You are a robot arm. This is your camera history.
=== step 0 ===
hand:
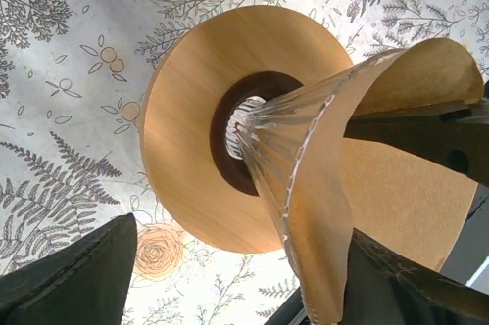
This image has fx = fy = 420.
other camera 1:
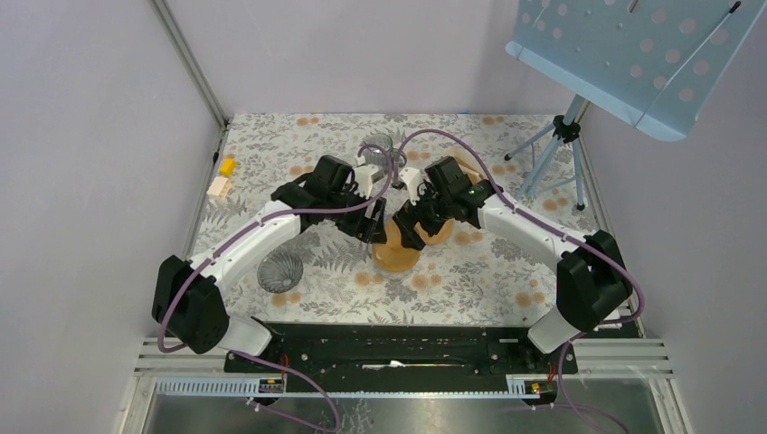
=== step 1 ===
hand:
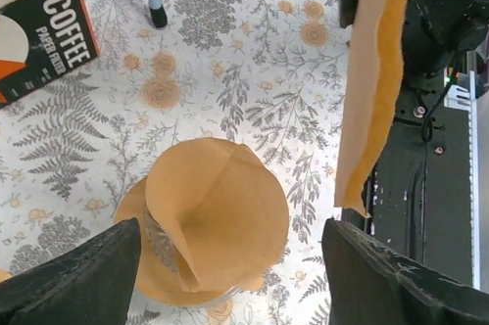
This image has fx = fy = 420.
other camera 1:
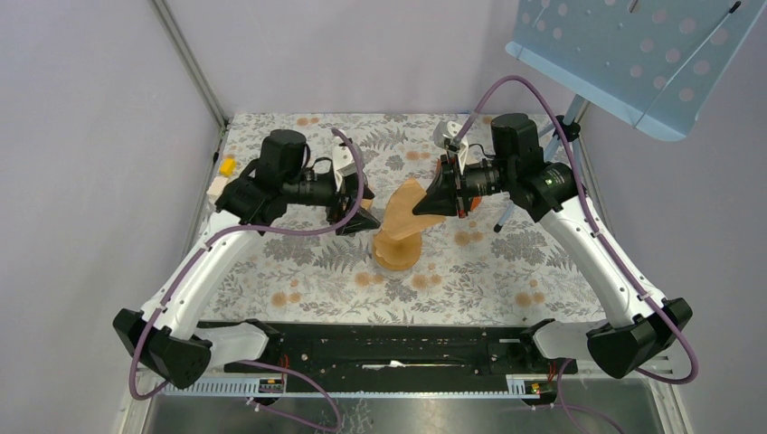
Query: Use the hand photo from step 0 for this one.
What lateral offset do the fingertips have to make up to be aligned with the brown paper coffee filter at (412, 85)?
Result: With respect to the gripper tips, the lateral displacement of the brown paper coffee filter at (412, 85) is 0.064m right.
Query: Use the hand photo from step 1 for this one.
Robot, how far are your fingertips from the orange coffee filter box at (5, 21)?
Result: The gap from the gripper tips to the orange coffee filter box at (5, 21) is around 0.355m.
